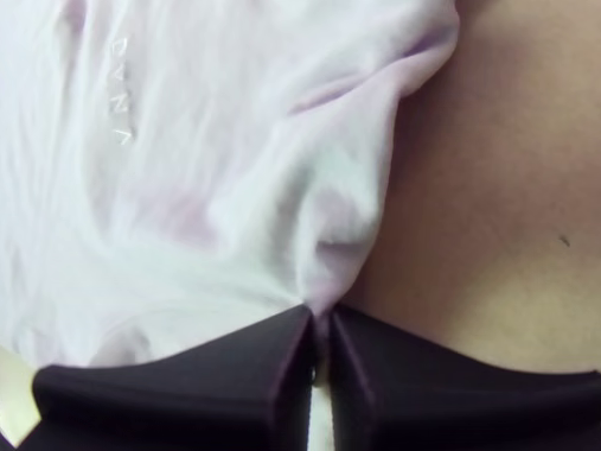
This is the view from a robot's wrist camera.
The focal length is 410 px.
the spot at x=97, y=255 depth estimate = 20.4 cm.
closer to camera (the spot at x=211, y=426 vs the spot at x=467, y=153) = The spot at x=211, y=426.
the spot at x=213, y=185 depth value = 15.7 cm.
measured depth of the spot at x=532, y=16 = 9.6 cm.
